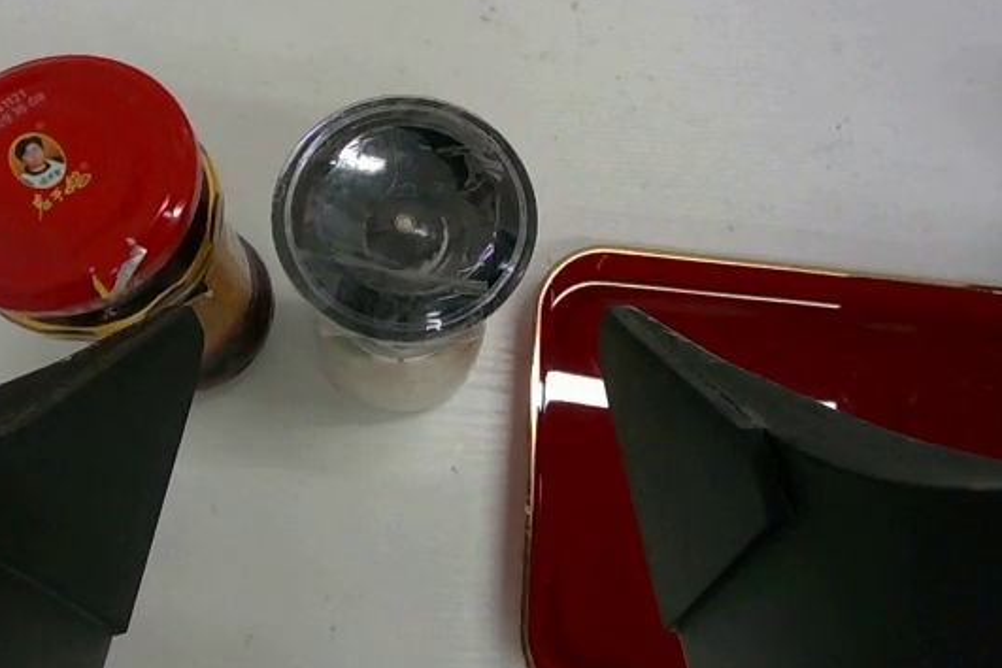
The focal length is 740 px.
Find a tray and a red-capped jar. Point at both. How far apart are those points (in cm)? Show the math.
Tray: at (927, 359), depth ≈ 29.9 cm
Red-capped jar: at (66, 204), depth ≈ 16.6 cm
Gap in the image plane ≈ 29.4 cm
Depth gap = 29.9 − 16.6 = 13.3 cm
Total distance = √(gap in the image plane² + depth gap²) = √(29.4² + 13.3²) = 32.3 cm
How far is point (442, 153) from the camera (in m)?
0.178
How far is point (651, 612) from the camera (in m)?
0.264
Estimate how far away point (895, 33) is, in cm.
36.0
